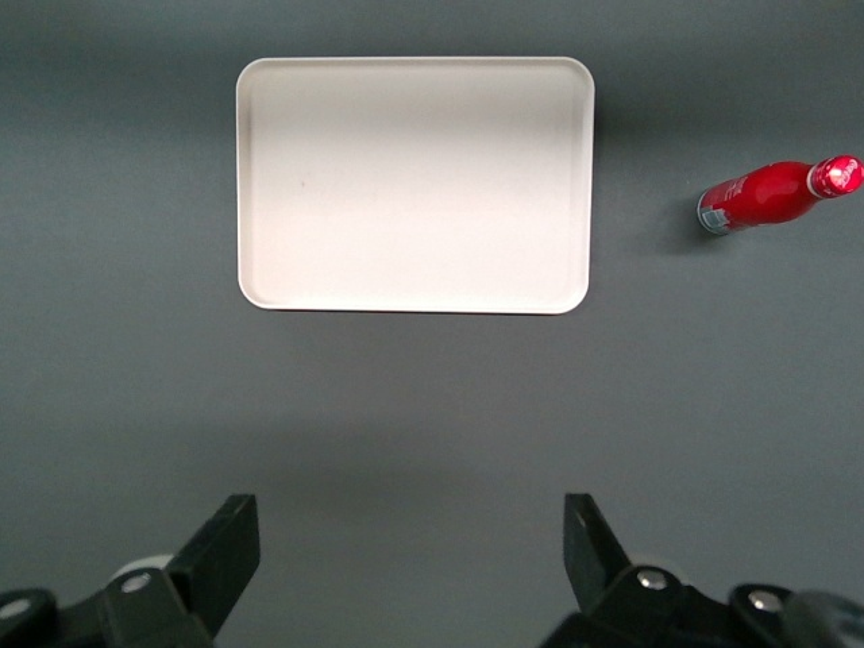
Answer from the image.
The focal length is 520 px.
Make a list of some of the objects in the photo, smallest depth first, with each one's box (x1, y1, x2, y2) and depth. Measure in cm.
- red bottle: [697, 155, 864, 235]; 41.7 cm
- white rectangular tray: [236, 58, 594, 313]; 55.7 cm

